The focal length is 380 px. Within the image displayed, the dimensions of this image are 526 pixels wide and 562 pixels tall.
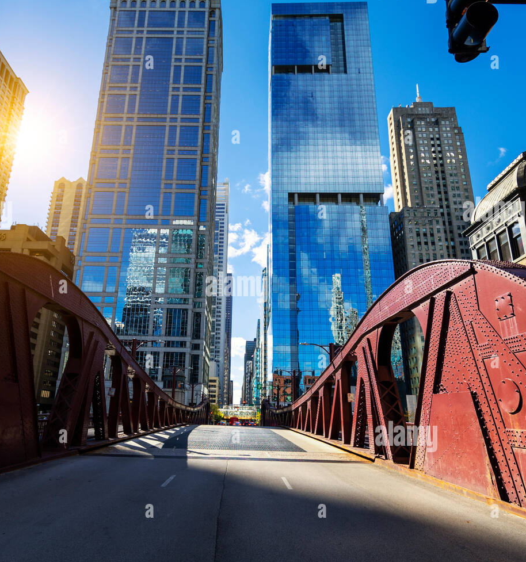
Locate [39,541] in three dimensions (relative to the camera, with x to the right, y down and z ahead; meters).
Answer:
(-3.05, 3.54, 4.73)

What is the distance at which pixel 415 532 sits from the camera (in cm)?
570

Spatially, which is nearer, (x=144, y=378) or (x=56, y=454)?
(x=56, y=454)

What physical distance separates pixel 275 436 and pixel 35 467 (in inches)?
784

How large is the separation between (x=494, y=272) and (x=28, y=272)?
37.1 ft

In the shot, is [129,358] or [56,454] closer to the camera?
[56,454]

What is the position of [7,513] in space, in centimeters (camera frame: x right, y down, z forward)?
(-429, 391, 583)

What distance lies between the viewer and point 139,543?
15.9 ft

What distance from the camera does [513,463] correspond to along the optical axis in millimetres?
7022

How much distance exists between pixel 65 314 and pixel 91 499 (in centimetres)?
724

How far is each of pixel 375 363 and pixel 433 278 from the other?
181 inches

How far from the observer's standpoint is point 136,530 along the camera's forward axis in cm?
537

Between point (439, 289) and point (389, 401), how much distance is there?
5.37m

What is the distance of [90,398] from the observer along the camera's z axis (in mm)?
13903

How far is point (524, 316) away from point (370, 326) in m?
6.90

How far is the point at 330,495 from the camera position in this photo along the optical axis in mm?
8135

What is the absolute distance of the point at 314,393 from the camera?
1015 inches

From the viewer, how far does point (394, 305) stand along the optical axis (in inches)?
470

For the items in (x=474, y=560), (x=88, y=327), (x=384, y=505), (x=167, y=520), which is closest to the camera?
(x=474, y=560)

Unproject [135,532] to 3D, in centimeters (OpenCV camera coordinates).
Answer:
(-190, 374, 526)

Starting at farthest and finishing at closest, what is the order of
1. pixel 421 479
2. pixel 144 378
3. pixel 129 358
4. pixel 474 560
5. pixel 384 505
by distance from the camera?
1. pixel 144 378
2. pixel 129 358
3. pixel 421 479
4. pixel 384 505
5. pixel 474 560

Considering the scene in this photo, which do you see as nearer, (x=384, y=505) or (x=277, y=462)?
(x=384, y=505)

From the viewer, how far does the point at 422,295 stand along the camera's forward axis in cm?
1038
